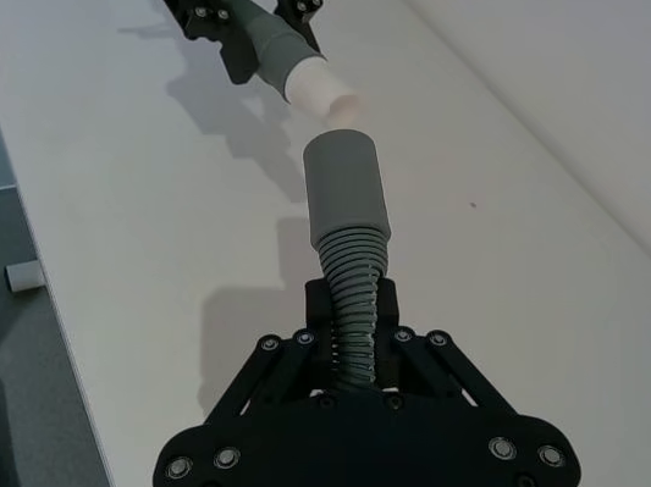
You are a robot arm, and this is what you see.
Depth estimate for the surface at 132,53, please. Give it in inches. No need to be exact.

Around 14 inches.

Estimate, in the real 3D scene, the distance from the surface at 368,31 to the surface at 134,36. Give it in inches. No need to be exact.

Around 10 inches.

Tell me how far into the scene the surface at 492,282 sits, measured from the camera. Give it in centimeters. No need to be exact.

Around 32 centimeters.

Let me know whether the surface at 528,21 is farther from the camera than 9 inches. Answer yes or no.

Yes.

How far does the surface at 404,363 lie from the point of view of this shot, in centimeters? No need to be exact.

Around 14 centimeters.

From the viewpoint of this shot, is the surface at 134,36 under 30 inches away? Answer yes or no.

Yes.

